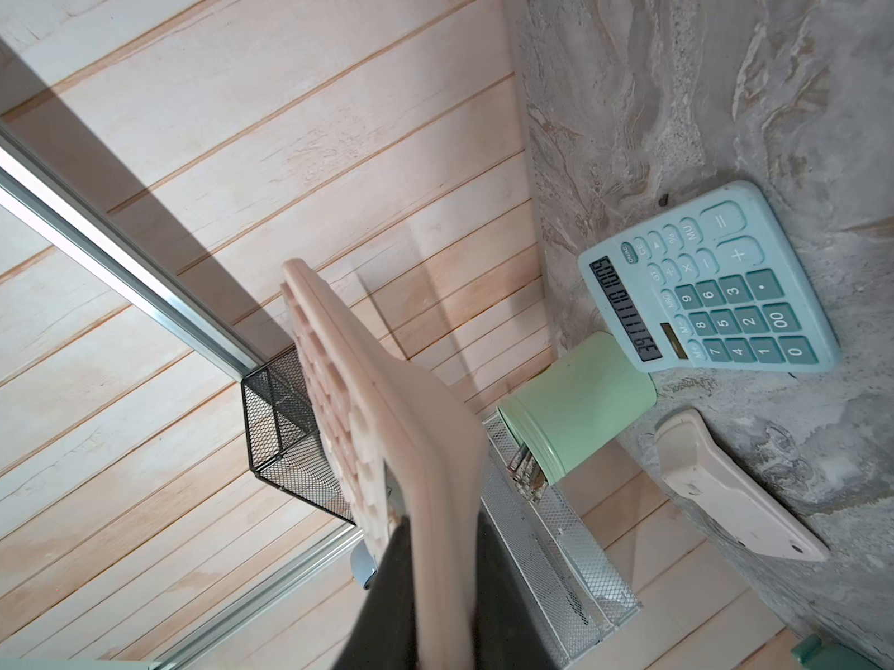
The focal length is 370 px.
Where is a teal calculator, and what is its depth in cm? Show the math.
Pixel: (697, 282)
Opposite edges: (623, 349), (799, 264)
Size in the image = √((799 - 623)² + (349 - 264)²) = 195 px
Actual size ≈ 14.9 cm
Depth = focal length · actual size / size in the image = 370 · 14.9 / 195 = 28.3 cm
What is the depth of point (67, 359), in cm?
36.5
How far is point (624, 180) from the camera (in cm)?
29.8
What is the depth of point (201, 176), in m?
0.33
